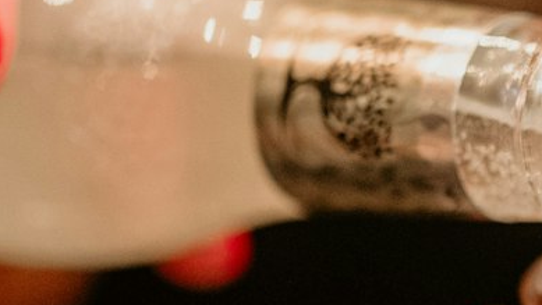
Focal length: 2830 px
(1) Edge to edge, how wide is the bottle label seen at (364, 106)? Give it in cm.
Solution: 2.9
